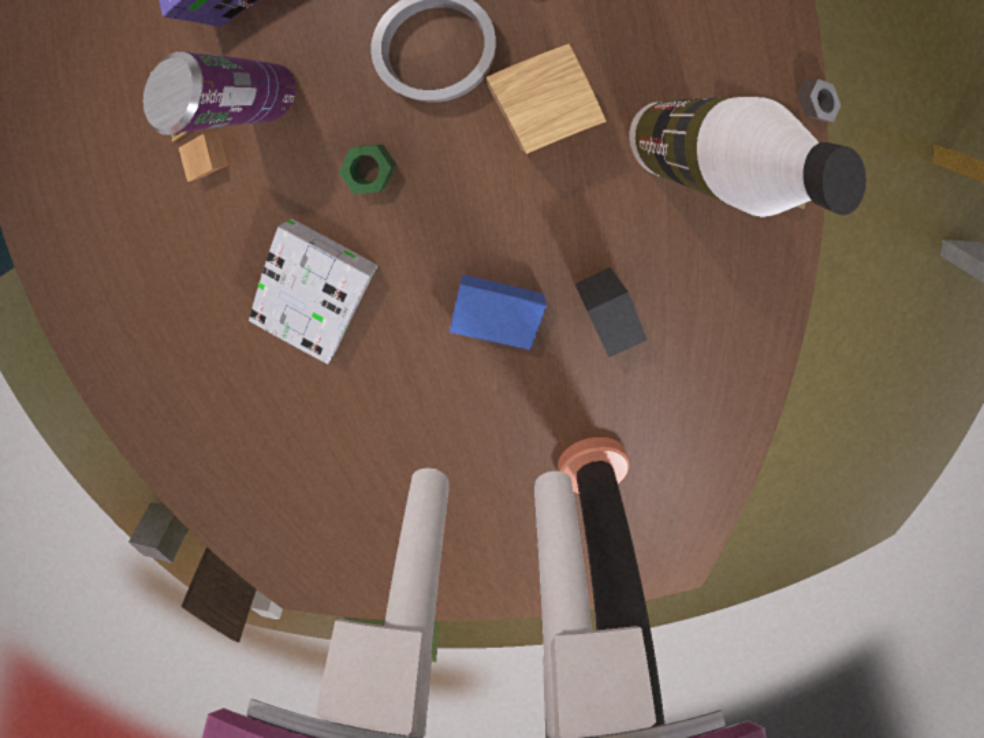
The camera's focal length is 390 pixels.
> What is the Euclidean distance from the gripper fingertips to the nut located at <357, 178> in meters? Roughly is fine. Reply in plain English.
The gap from the gripper tips to the nut located at <357, 178> is around 0.27 m.
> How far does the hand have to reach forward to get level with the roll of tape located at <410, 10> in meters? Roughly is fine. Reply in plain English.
The along-axis distance from the fingertips to the roll of tape located at <410, 10> works out to 0.22 m.
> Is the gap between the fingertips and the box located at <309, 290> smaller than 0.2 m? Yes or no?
no
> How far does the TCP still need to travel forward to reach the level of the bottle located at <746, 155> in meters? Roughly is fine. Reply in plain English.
The along-axis distance from the fingertips to the bottle located at <746, 155> works out to 0.08 m.
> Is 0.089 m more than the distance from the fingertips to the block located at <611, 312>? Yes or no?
no
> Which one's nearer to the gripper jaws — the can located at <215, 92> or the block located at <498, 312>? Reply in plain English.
Looking at the can located at <215, 92> and the block located at <498, 312>, the one closer to the robot's fingers is the block.
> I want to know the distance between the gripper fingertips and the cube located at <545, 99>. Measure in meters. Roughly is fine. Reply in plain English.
Measured at the fingertips, my distance to the cube located at <545, 99> is 0.23 m.
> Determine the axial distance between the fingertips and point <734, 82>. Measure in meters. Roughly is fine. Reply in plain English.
Moving straight along its axis, the tool tip reaches the level of point <734, 82> after 0.24 m.
